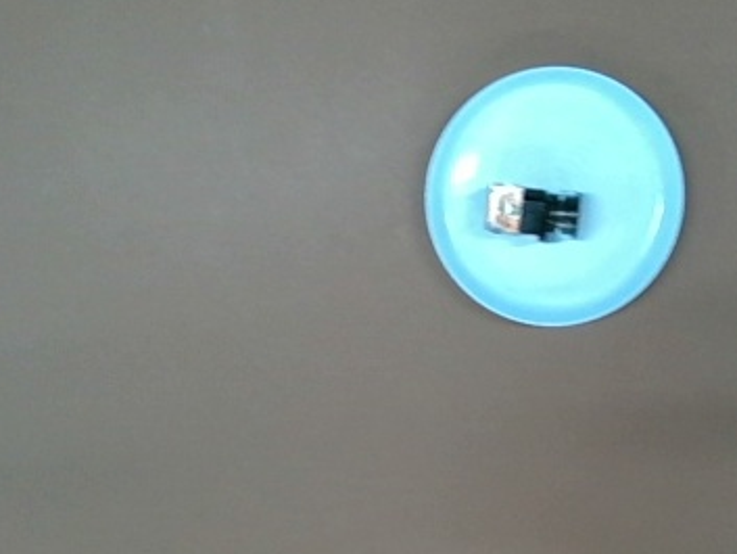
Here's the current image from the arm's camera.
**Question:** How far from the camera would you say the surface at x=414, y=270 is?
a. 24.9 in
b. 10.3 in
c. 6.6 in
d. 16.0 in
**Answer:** a.

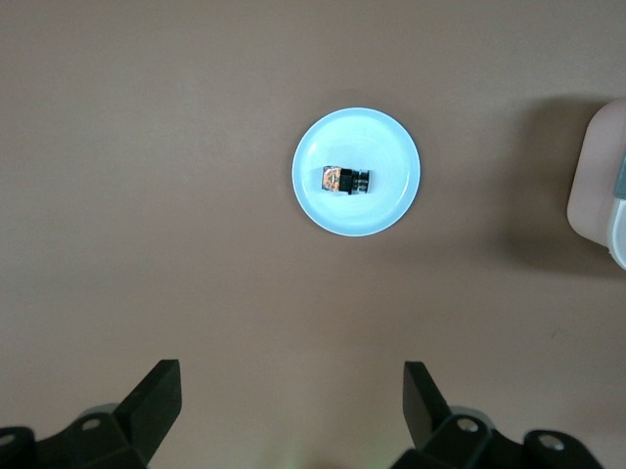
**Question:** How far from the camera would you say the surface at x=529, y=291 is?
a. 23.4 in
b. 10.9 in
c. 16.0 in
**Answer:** a.

